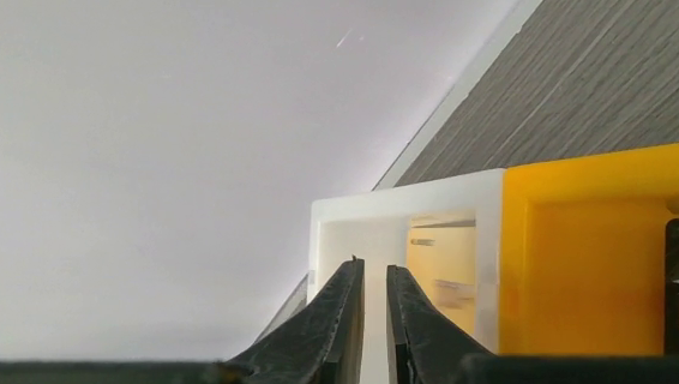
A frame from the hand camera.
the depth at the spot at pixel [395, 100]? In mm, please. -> 306 millimetres
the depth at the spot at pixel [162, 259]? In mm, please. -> 397 millimetres
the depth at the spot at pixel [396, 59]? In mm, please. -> 281 millimetres
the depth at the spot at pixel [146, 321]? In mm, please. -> 473 millimetres
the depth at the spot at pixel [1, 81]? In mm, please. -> 247 millimetres
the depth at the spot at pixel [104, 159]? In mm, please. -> 300 millimetres
